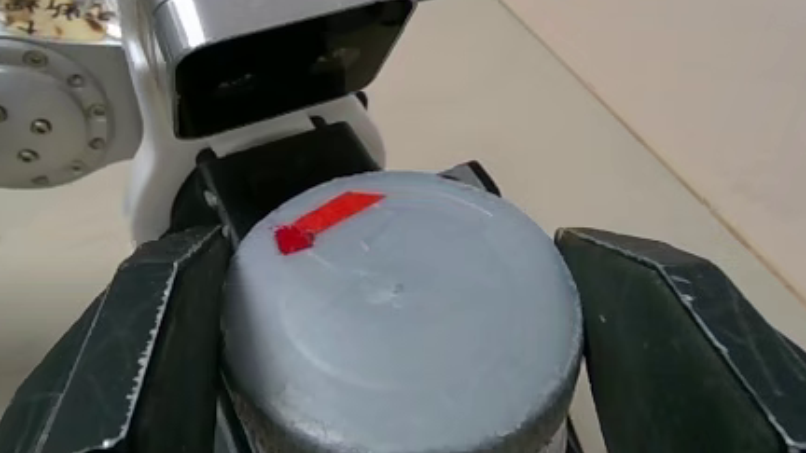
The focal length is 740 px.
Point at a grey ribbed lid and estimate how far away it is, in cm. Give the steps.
Position in the image: (403, 332)
Edge pixels: (224, 335), (579, 335)
Size in pixels = 579 - 224 = 355 px
Physical size ≈ 4.2 cm
Distance = focal length × physical size / size in pixels = 740 × 4.2 / 355 = 8.8 cm
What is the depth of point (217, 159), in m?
0.16
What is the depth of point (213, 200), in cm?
15.0
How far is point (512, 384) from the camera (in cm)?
8.1
